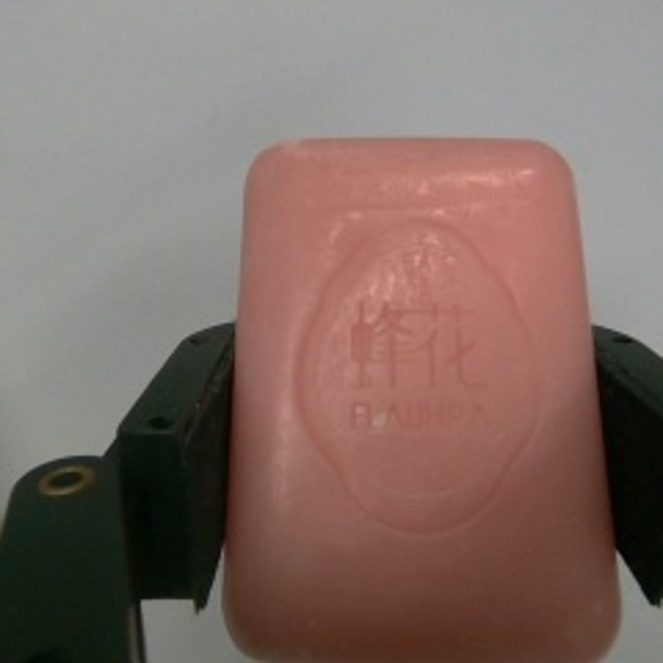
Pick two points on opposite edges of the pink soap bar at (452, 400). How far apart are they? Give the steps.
True size: about 4.9 cm
Endpoints: (236, 400), (595, 400)
Apparent size = 595 - 236 = 359 px
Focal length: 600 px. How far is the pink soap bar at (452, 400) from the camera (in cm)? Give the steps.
Depth = focal length * true size / apparent size = 600 * 4.9 / 359 = 8.2 cm
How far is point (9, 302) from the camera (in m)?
0.186
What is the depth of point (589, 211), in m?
0.197
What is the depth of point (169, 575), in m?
0.072
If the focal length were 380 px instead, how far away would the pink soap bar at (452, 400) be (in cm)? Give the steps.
Depth = focal length * true size / apparent size = 380 * 4.9 / 359 = 5.2 cm
